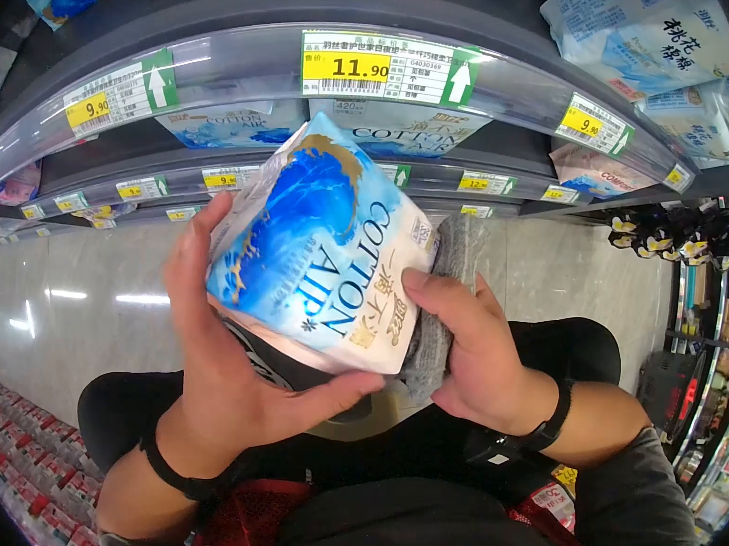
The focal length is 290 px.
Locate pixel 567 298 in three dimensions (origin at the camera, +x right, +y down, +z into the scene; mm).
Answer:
(759, 101, 879)

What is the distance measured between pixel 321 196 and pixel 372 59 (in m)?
0.076

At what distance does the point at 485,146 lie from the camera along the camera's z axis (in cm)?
33.6

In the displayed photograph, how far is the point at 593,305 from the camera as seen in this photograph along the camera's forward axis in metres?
0.922

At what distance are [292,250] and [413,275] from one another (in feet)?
0.255

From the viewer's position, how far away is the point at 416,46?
109 millimetres

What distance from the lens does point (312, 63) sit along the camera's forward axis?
0.370ft

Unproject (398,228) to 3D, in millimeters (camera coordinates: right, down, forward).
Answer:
(21, -27, 171)

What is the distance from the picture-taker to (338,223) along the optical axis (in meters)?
0.139

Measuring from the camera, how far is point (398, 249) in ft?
0.557

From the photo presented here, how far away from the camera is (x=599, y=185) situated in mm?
316

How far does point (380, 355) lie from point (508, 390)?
94mm

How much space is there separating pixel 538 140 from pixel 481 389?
38.0 cm

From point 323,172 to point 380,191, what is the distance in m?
0.039

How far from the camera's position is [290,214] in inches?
4.80

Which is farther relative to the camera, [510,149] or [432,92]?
[510,149]

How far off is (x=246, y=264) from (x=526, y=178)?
0.409m

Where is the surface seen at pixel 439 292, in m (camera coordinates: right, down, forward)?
(0.042, 0.011, 0.157)

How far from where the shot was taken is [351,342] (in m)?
0.144
